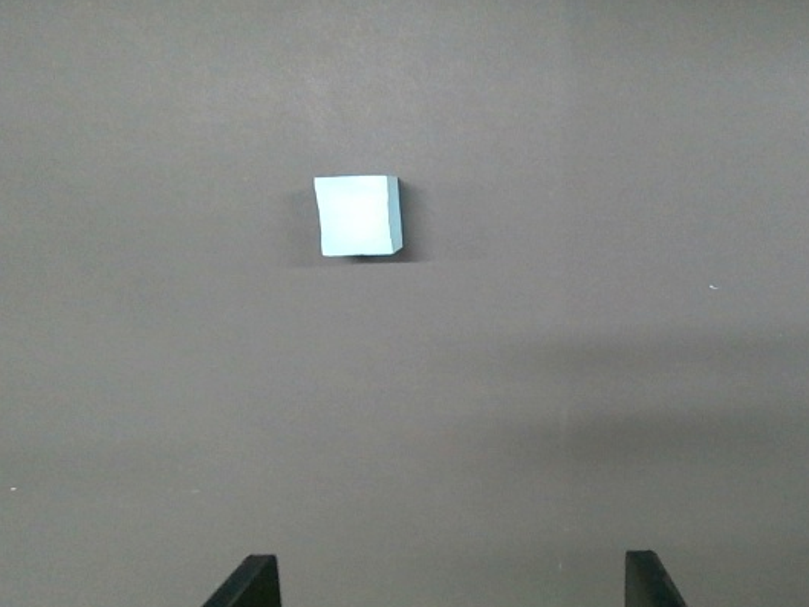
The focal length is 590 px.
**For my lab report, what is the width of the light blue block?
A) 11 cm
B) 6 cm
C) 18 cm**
B

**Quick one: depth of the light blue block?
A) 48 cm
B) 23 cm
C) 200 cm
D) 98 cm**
A

